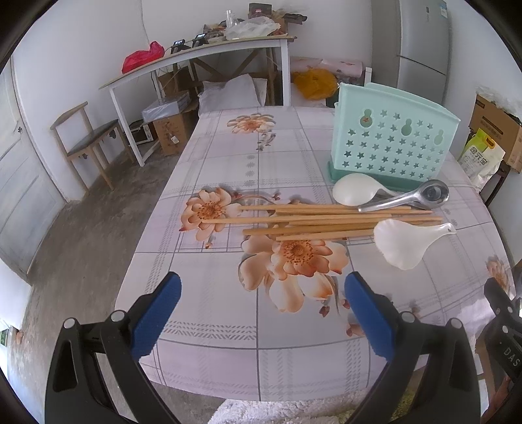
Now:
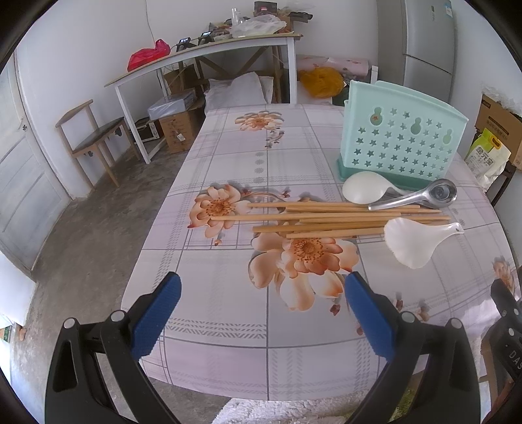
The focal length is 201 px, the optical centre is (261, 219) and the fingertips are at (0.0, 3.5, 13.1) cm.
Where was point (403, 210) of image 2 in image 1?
[394, 211]
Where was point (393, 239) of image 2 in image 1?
[383, 241]
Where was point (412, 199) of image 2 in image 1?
[403, 200]
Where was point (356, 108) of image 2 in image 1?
[346, 110]
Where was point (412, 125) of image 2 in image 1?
[403, 127]
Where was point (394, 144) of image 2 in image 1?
[385, 145]
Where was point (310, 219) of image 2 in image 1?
[300, 222]
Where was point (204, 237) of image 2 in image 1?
[195, 240]
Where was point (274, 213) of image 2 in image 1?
[264, 216]
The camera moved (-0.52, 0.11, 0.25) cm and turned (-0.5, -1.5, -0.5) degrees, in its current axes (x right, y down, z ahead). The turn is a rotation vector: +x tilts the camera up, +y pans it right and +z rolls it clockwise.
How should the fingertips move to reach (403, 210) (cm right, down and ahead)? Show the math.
Same point in image 1: (394, 211)
Lens distortion: too large to triangulate
Depth ≈ 21.7 cm
Right of the camera ≈ 18.8 cm
Down from the camera ≈ -1.1 cm
Offset = (right, down, depth) - fingertips = (18.8, -1.1, 21.7) - (0.0, 3.5, 13.1) = (18.8, -4.6, 8.6) cm
If I closed now, would that point be between the fingertips? no
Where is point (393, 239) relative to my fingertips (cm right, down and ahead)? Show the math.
Same point in image 1: (383, 241)
Lens distortion: too large to triangulate
Depth ≈ 18.1 cm
Right of the camera ≈ 14.2 cm
Down from the camera ≈ 2.2 cm
Offset = (right, down, depth) - fingertips = (14.2, 2.2, 18.1) - (0.0, 3.5, 13.1) = (14.2, -1.3, 5.0) cm
If I closed now, would that point be between the fingertips? no
